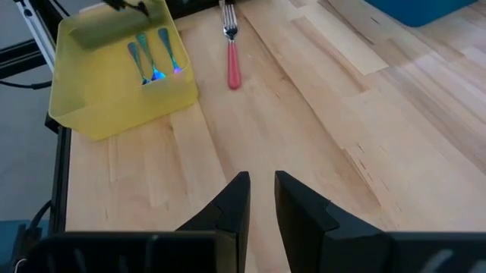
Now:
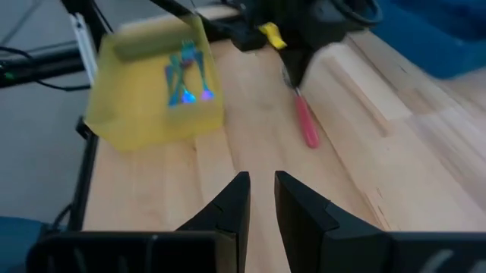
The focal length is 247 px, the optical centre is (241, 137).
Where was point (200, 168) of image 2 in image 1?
[179, 148]
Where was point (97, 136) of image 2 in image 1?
[69, 129]
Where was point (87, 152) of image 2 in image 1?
[61, 147]
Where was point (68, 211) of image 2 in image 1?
[48, 209]
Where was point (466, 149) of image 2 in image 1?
[442, 94]
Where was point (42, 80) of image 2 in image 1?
[4, 80]
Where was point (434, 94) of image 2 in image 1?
[409, 43]
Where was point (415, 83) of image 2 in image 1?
[390, 34]
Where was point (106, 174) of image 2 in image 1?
[83, 166]
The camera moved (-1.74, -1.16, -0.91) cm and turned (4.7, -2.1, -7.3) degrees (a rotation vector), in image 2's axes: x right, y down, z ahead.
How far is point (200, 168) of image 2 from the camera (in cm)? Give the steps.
In image 1: (179, 148)
Lens distortion: small
Without the rotation = (179, 148) rotated by (-4.7, 2.1, 7.3) degrees = (186, 161)
Parallax in x = 186 − 200 = -14 px
Pixels from centre = 186 − 241 = -55 px
Depth = (focal length × move right − pixels from centre × move ahead) / parallax = (247 × (-1.74) − (-55) × (-0.91)) / (-14) = (-429.78 − 50.05) / (-14) = -479.83 / (-14) = 34.3 cm
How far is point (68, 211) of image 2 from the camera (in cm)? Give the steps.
In image 1: (48, 209)
Lens distortion: small
Without the rotation = (48, 209) rotated by (-4.7, 2.1, 7.3) degrees = (49, 204)
Parallax in x = 49 − 68 = -19 px
Pixels from centre = 49 − 241 = -192 px
Depth = (focal length × move right − pixels from centre × move ahead) / parallax = (247 × (-1.74) − (-192) × (-0.91)) / (-19) = (-429.78 − 174.72) / (-19) = -604.5 / (-19) = 31.8 cm
